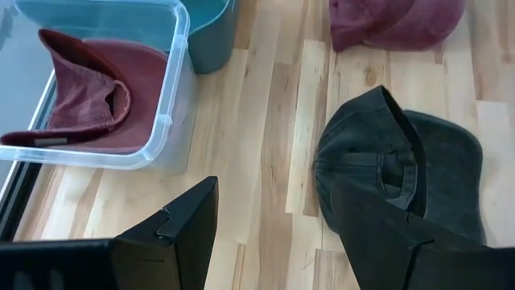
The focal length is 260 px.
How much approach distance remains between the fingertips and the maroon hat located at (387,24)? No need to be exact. 0.33 m
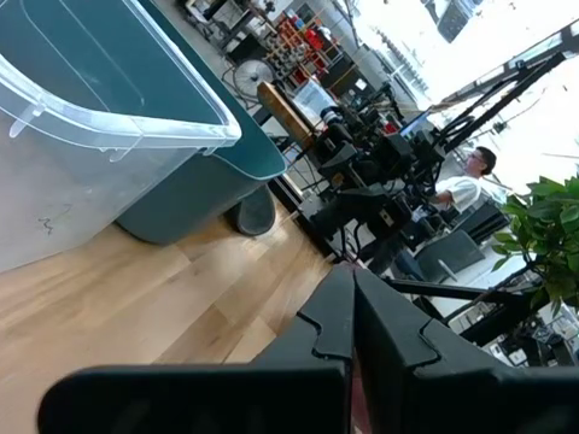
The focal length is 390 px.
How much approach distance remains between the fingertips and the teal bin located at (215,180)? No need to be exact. 0.22 m
